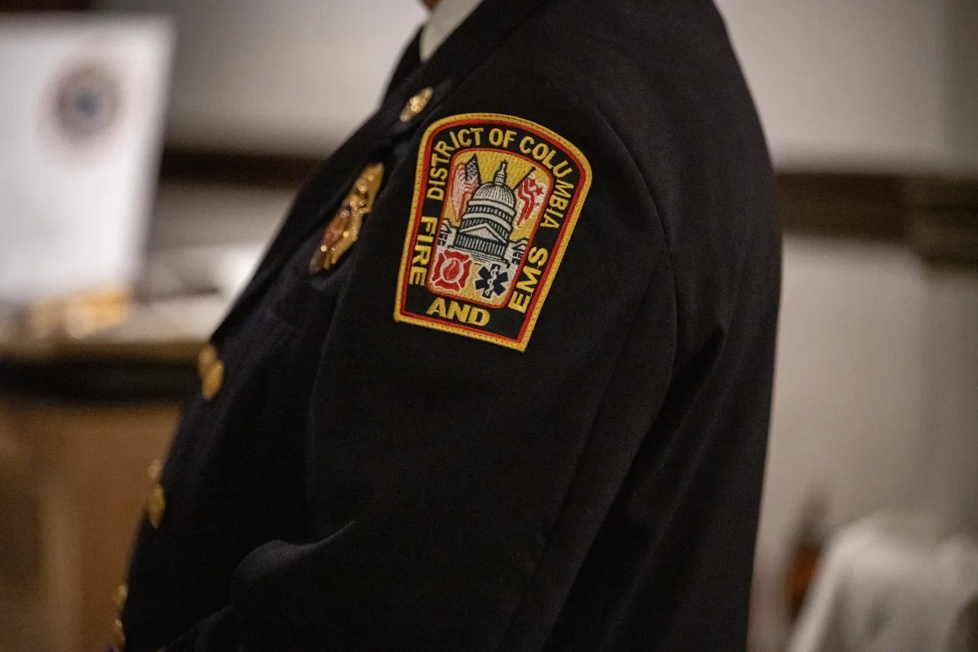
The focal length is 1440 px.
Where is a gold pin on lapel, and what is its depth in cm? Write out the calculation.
Pixel: (348, 219)
Opposite edges: (314, 273), (380, 163)
Apparent span = √((380 − 314)² + (273 − 163)²) = 128 px
True span ≈ 6.5 cm
Distance from the camera = focal length × true span ÷ apparent span = 1440 × 6.5 ÷ 128 = 73.1 cm
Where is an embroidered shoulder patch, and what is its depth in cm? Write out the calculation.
Pixel: (488, 225)
Opposite edges: (457, 333), (519, 119)
Apparent span = √((519 − 457)² + (333 − 119)²) = 223 px
True span ≈ 10.1 cm
Distance from the camera = focal length × true span ÷ apparent span = 1440 × 10.1 ÷ 223 = 65.2 cm
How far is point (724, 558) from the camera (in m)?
0.757
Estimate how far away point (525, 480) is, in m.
0.649
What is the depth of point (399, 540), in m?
0.652
